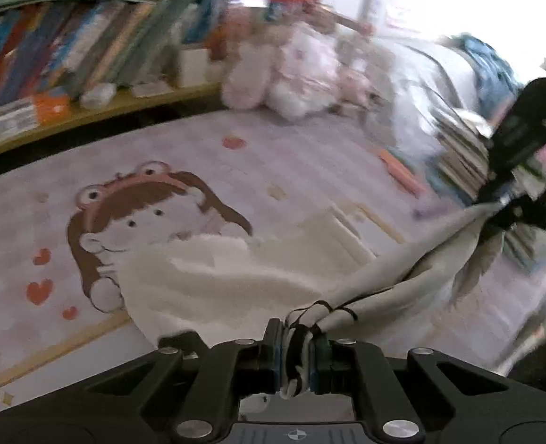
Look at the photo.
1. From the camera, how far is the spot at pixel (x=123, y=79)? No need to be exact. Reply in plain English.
The depth is 56 centimetres.
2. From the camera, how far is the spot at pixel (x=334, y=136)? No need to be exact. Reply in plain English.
The depth is 62 centimetres.
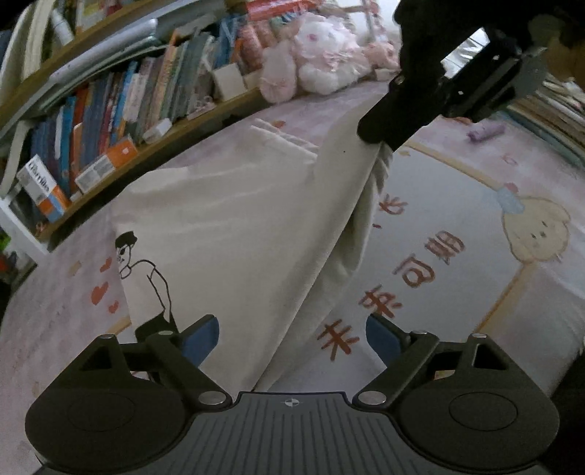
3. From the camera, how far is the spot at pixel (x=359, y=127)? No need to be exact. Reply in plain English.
The depth is 13 centimetres.
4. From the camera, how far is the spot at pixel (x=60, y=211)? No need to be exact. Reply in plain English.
The depth is 41 centimetres.
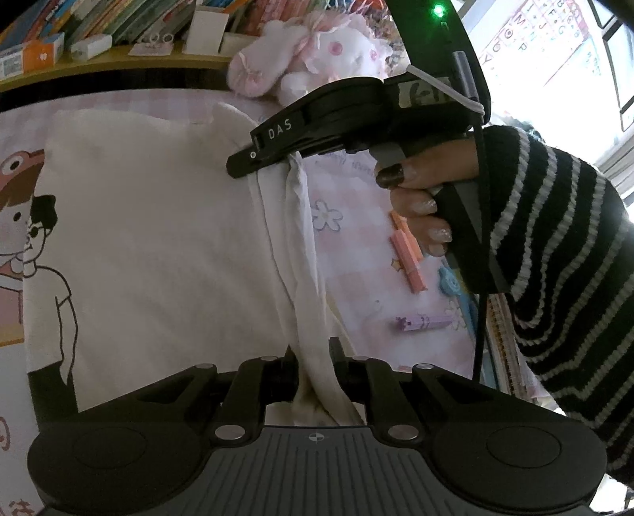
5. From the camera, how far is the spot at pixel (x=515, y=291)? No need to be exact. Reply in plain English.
The depth is 14 centimetres.
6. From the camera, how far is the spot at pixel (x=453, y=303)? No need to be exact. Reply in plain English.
The depth is 33 centimetres.
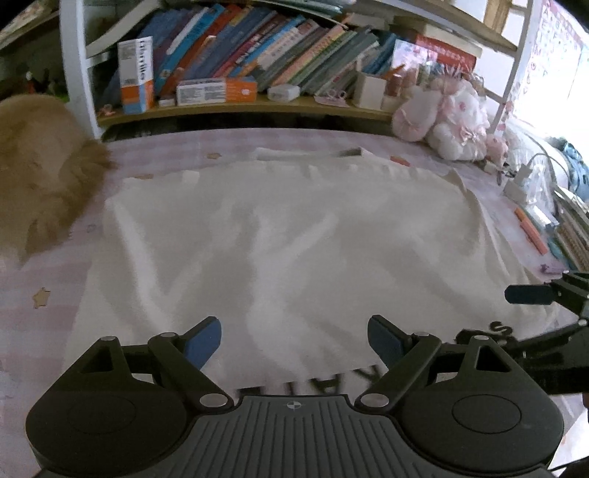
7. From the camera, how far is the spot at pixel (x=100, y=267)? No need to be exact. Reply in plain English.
The depth is 21 centimetres.
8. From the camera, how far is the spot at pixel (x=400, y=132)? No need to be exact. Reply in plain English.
The depth is 49 centimetres.
